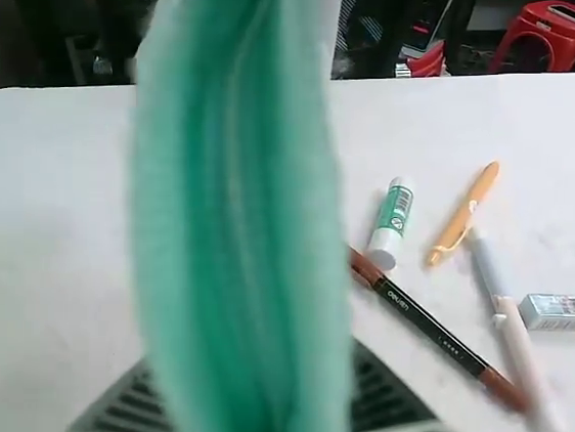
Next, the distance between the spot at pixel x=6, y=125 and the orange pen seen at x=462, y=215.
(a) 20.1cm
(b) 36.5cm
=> (b)
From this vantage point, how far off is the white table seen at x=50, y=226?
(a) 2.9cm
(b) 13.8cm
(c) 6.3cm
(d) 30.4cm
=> (d)
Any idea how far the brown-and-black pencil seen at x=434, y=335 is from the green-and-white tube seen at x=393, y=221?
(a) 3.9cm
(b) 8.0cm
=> (b)
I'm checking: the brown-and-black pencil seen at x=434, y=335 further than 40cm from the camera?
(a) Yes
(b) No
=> (b)
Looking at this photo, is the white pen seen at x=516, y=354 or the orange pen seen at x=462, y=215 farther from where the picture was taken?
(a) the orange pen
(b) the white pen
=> (a)
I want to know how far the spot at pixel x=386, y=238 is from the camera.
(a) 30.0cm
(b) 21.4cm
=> (a)
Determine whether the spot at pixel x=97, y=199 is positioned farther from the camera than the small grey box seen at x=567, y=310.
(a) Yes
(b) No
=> (a)
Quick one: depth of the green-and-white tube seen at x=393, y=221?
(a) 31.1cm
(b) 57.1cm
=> (a)
